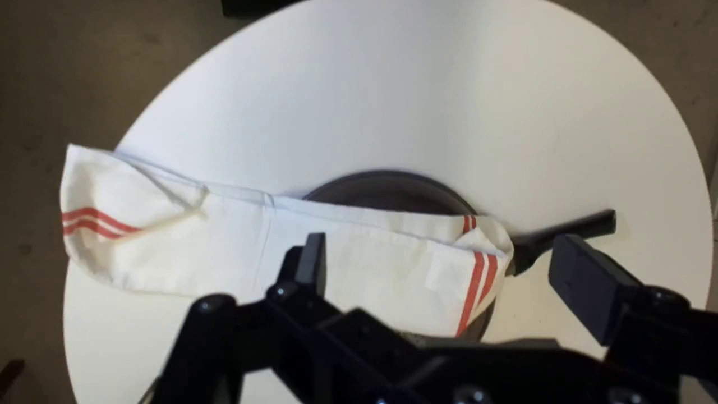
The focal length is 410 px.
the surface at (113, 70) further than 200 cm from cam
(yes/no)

No.

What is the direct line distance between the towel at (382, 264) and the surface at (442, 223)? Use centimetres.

8.5 cm.

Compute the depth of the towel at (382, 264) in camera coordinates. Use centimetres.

47.2 cm.

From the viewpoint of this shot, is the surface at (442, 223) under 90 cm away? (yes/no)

Yes.

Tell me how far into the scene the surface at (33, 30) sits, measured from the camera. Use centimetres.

116.3 cm.

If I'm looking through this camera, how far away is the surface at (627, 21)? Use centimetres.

148.8 cm.

